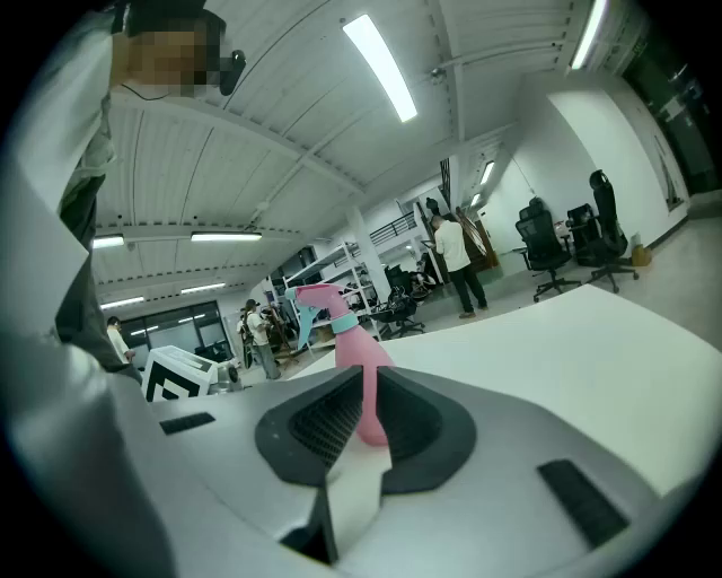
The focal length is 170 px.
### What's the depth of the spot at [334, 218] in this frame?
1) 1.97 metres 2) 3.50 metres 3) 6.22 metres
2) 3.50 metres

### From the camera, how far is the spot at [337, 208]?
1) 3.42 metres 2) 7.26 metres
1) 3.42 metres

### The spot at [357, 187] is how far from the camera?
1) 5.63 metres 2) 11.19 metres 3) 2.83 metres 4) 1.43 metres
3) 2.83 metres

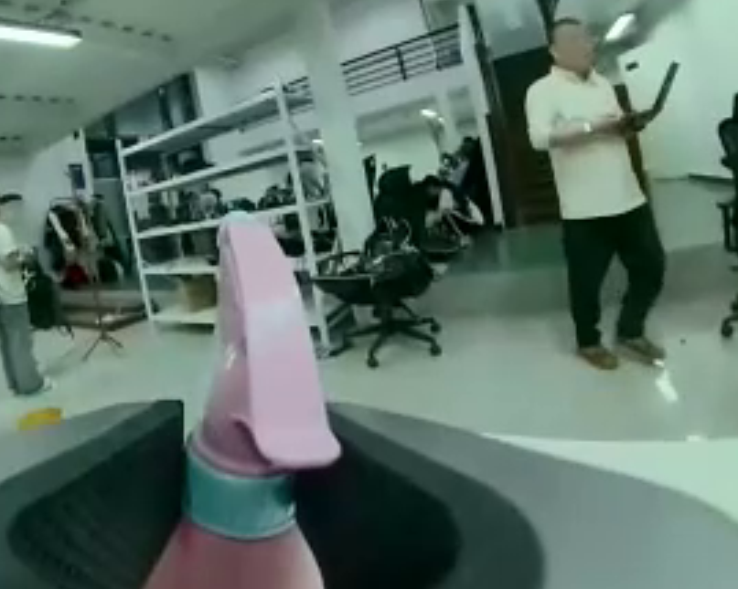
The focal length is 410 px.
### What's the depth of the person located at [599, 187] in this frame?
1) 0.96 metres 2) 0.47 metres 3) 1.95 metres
3) 1.95 metres

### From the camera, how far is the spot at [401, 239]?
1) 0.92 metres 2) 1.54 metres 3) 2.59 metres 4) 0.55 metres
3) 2.59 metres

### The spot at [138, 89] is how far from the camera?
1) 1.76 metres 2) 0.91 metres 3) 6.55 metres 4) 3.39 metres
4) 3.39 metres

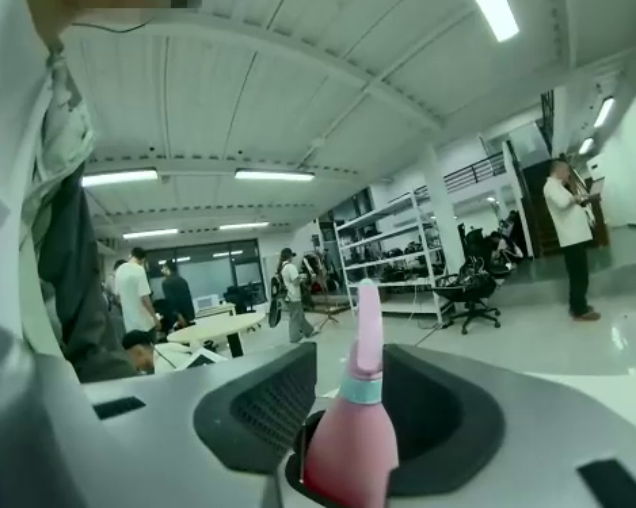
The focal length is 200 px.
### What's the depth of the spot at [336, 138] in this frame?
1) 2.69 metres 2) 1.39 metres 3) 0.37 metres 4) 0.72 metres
1) 2.69 metres

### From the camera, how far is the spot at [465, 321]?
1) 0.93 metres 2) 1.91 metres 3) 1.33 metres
2) 1.91 metres

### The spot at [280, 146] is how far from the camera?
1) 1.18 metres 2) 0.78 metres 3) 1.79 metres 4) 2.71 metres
4) 2.71 metres

